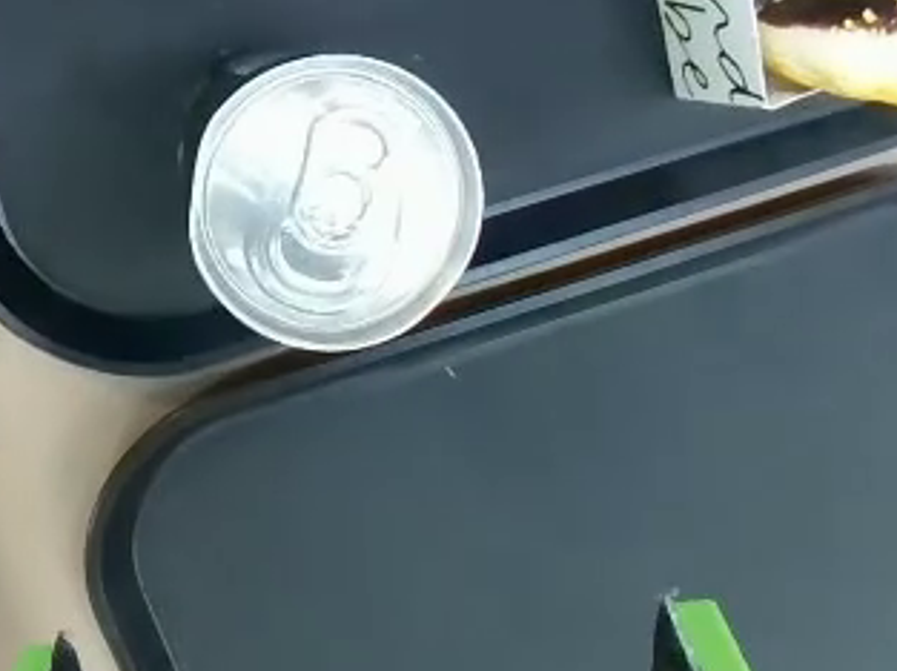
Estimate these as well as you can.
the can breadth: 2 in.
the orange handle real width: Orange handle not visible.
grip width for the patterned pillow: Patterned pillow not found.
